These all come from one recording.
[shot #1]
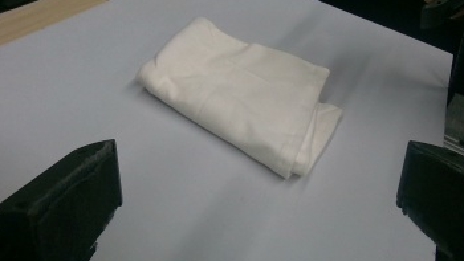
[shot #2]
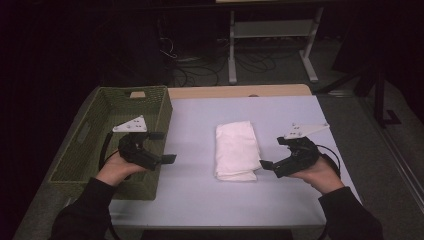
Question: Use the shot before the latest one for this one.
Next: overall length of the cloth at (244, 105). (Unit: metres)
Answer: 0.21

